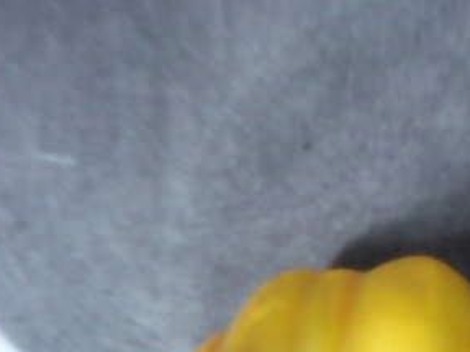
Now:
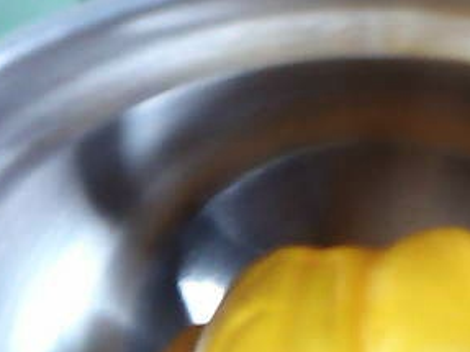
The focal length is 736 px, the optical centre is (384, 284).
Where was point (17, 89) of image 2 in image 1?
out of view
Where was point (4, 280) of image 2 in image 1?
out of view
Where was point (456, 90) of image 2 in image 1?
out of view
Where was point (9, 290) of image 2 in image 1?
out of view
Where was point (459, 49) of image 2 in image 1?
out of view
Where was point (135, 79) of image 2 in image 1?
out of view
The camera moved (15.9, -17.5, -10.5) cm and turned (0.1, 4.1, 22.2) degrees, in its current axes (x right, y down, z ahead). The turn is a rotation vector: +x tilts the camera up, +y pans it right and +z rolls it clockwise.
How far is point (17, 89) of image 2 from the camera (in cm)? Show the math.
Same point in image 1: out of view, so can't triangulate
Depth ≈ 12.3 cm
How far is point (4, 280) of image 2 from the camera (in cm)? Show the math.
Same point in image 1: out of view, so can't triangulate
Depth ≈ 13.8 cm
